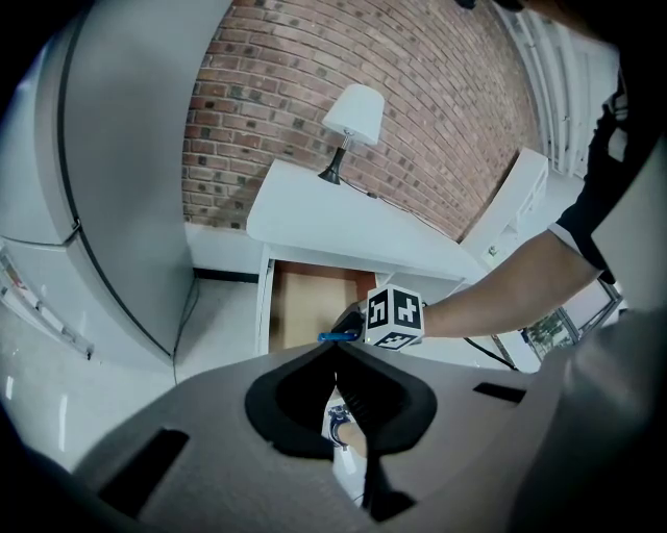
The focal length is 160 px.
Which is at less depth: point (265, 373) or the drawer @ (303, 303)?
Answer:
Point (265, 373)
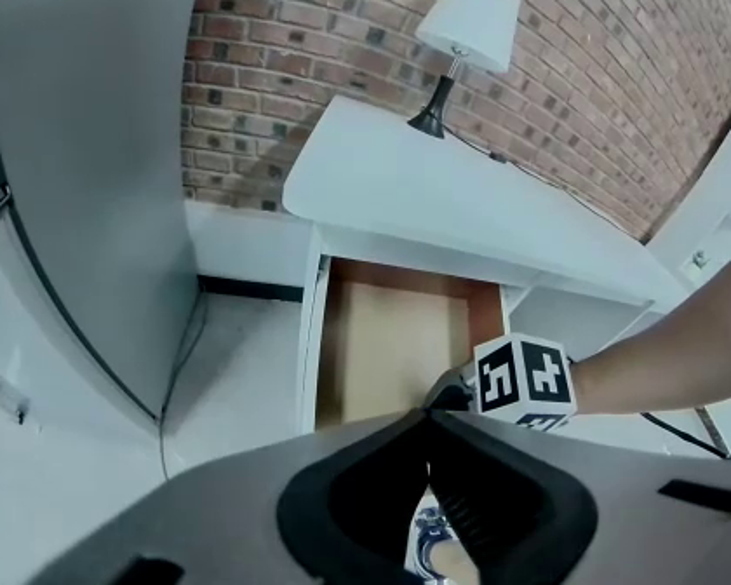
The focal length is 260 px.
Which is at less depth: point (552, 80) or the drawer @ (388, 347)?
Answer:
The drawer @ (388, 347)
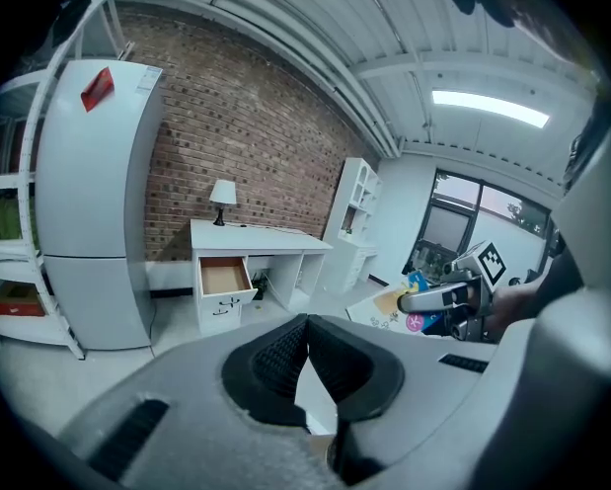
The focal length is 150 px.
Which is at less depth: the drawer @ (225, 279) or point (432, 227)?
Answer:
The drawer @ (225, 279)
